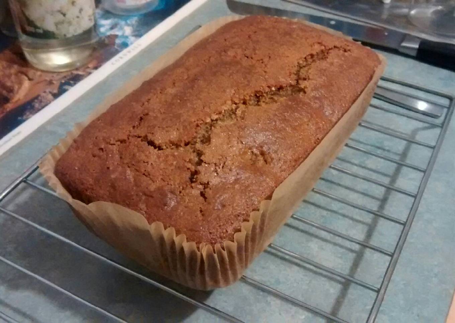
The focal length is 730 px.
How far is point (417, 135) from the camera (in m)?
0.56
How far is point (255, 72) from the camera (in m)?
0.48
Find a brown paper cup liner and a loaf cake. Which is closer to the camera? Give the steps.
Brown paper cup liner: pixel (179, 248), depth ≈ 39.6 cm
Loaf cake: pixel (218, 125), depth ≈ 45.3 cm
Compare the depths: 39.6 < 45.3
Answer: brown paper cup liner
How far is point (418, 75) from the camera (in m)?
0.62
